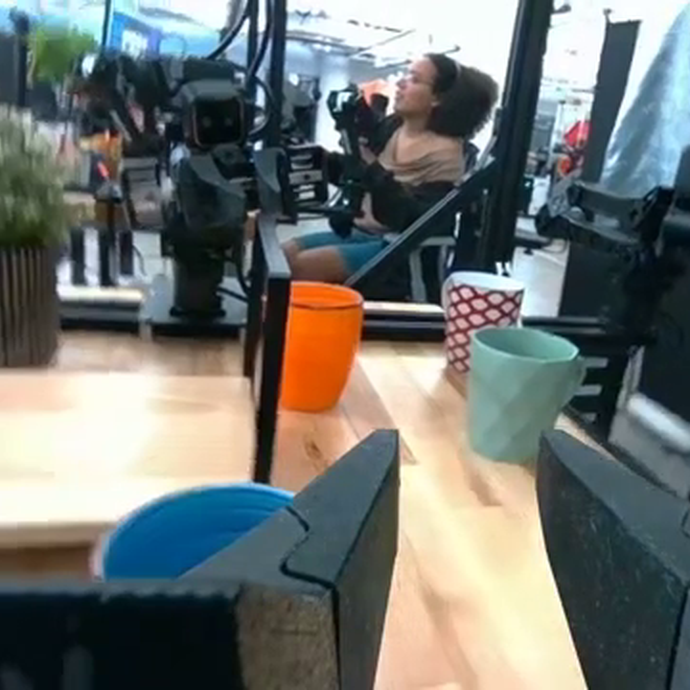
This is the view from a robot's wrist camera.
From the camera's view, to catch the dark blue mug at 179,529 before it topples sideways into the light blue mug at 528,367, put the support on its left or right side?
Right
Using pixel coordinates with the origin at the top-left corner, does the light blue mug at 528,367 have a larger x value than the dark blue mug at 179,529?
Yes
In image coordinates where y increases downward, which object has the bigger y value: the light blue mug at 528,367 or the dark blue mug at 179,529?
The dark blue mug
